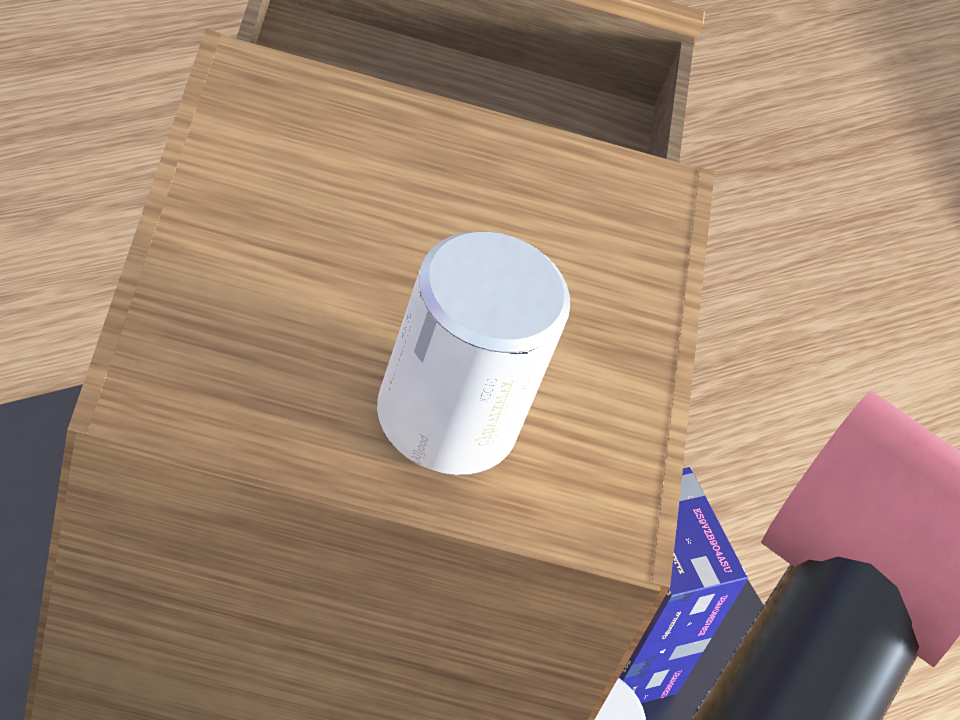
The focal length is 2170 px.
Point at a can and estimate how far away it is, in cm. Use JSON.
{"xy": [471, 351], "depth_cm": 101.1}
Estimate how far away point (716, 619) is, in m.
1.48
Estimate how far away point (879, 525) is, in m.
0.91
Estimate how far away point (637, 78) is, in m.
1.40
